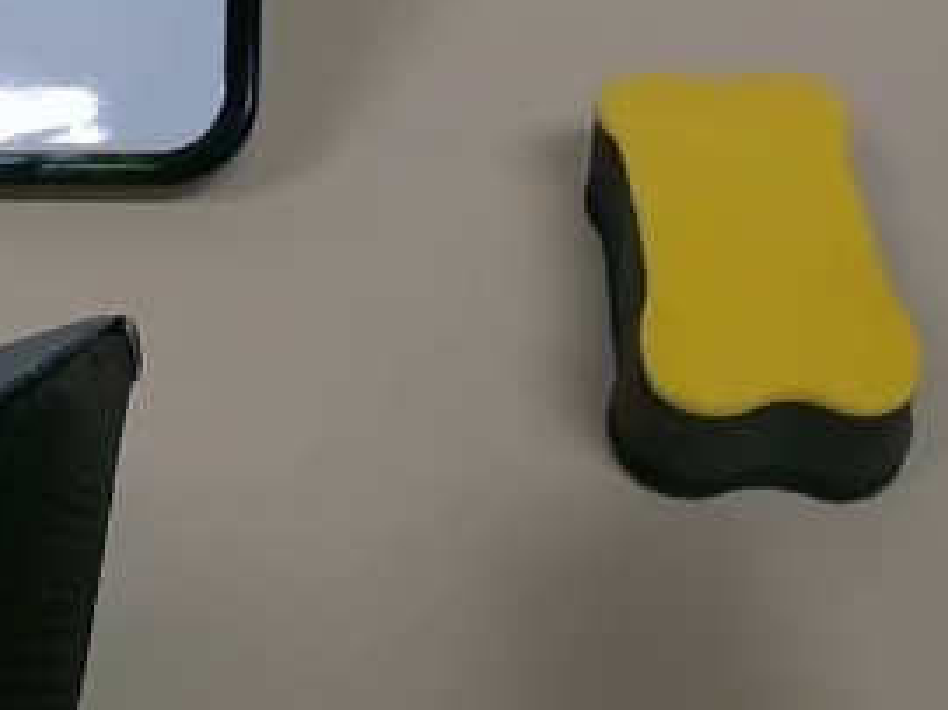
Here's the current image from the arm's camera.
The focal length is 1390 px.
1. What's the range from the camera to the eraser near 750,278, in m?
0.188 meters.
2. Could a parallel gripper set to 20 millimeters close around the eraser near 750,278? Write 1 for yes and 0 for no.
0
